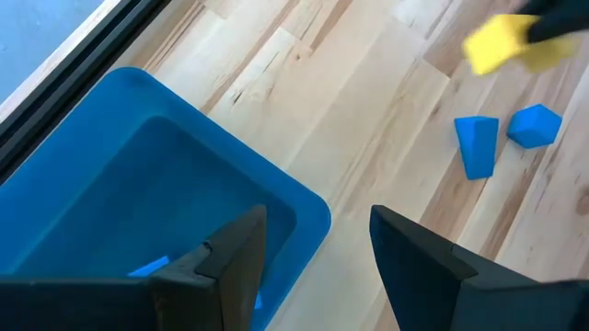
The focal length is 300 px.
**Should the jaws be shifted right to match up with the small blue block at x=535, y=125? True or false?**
True

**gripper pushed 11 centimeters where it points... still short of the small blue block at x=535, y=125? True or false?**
True

